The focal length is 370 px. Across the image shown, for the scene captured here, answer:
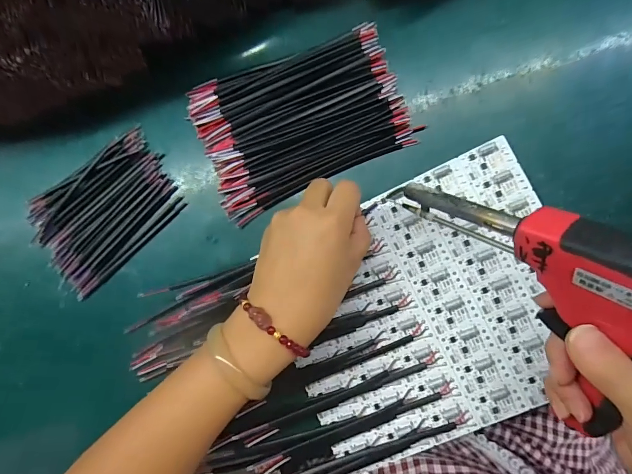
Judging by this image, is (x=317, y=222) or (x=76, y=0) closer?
(x=317, y=222)

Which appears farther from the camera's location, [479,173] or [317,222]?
[479,173]

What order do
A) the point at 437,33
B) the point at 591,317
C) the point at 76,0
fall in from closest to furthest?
the point at 591,317 < the point at 76,0 < the point at 437,33

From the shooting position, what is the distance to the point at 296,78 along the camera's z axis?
1.073ft

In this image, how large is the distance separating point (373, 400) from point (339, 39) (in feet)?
1.007

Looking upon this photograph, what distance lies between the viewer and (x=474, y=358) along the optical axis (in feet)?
0.980

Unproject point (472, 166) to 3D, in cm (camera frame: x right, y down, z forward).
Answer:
(13.0, -5.9, 30.7)

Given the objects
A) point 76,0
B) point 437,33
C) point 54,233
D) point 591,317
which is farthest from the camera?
point 54,233

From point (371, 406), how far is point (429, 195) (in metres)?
0.182

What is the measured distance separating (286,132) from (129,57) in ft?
0.528

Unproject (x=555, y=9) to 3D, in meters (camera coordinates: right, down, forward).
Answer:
(0.195, -0.185, 0.301)

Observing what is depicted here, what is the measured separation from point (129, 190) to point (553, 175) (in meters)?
0.376

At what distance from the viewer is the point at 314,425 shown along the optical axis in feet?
1.042

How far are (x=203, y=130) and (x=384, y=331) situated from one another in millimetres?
240

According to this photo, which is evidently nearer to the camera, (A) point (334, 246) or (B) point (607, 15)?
(A) point (334, 246)

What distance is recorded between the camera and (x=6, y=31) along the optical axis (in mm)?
275

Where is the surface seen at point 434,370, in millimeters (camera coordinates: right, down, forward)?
(97, 110, 303)

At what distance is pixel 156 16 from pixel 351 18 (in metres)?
0.167

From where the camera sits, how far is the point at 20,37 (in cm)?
28.3

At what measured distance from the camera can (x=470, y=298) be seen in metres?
0.302

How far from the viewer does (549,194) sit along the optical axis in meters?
0.298

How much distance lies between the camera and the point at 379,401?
12.18 inches

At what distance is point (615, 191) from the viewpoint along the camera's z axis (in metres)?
0.294
